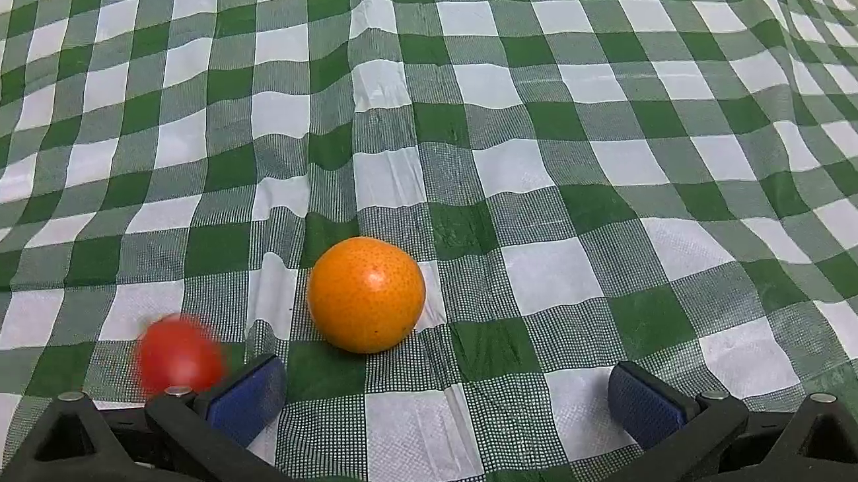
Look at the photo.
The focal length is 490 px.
**Question:** To keep the small red tomato seen at <179, 352> from colliding with the orange seen at <366, 293>, which sideways direction in the image should it not be moved, left or right?
**Answer:** right

**Question:** If I tell you to grab whichever is farther left in the image, which do you take, the orange seen at <366, 293> or the small red tomato seen at <179, 352>?
**Answer:** the small red tomato

